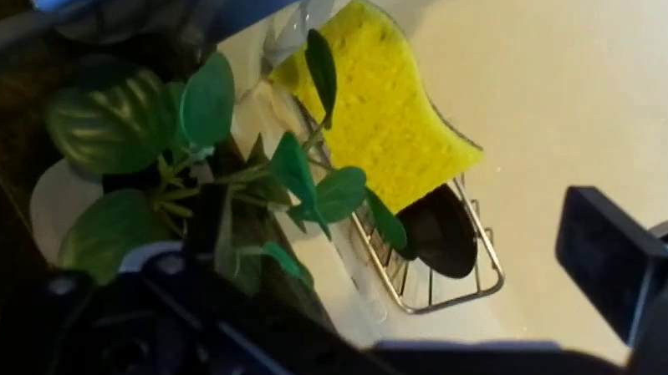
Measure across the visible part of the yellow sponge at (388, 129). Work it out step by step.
Actual size ≈ 11.3 cm
Edges: (321, 29), (430, 191)
Size in pixels = sqrt((430 - 321)^2 + (191 - 29)^2) = 195 px
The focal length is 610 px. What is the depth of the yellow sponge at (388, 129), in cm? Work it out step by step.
Distance = focal length * actual size / size in pixels = 610 * 11.3 / 195 = 35.3 cm
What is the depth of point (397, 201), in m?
0.364
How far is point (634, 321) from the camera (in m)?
0.127
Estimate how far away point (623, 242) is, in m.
0.131
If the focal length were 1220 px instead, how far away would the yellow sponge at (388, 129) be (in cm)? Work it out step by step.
Distance = focal length * actual size / size in pixels = 1220 * 11.3 / 195 = 70.7 cm
